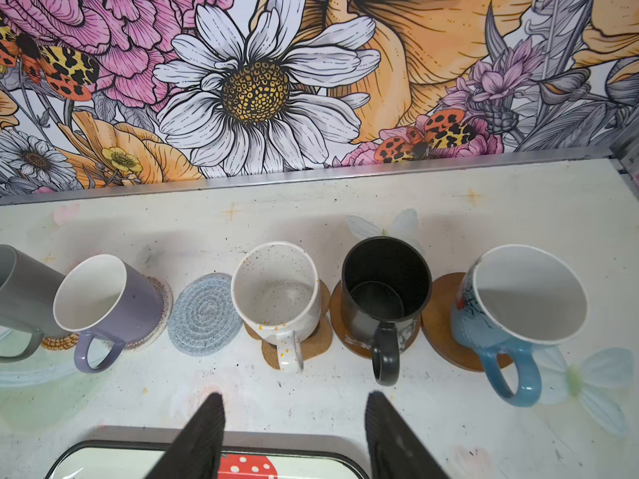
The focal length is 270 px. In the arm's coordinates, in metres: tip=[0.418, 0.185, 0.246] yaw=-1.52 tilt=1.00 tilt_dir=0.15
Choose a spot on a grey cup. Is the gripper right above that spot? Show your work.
Grey cup: at (2, 288)
Spot straight below the gripper: (324, 414)
Offset right in the picture ≈ -0.338 m
Offset up in the picture ≈ 0.115 m
Picture right, in the arm's axes = (cos(yaw), sin(yaw)) = (cos(-1.52), sin(-1.52)) = (0.051, -0.999)
Picture up, in the arm's axes = (-sin(yaw), cos(yaw)) = (0.999, 0.051)
Move = offset right · picture right + offset up · picture up = -0.338 · (0.051, -0.999) + 0.115 · (0.999, 0.051) = (0.098, 0.344) m
Goal = tip + move = (0.418, 0.185) + (0.098, 0.344) = (0.516, 0.529) m
Distance to move = √(0.098² + 0.344²) = 0.358 m
Lined up (within 0.02 m)? 0.358 ≥ 0.02, so no
